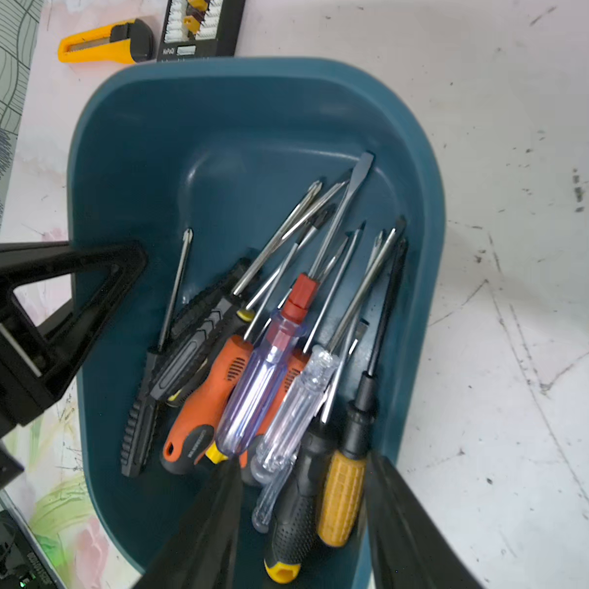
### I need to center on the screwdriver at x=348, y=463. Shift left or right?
Right.

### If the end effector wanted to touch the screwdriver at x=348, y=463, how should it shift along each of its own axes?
Right 2.2 centimetres; down 4.5 centimetres; forward 3.9 centimetres.

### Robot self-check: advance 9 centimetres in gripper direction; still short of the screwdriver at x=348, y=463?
No.

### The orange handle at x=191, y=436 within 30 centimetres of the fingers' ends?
Yes.

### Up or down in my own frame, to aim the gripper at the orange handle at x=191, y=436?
Down.

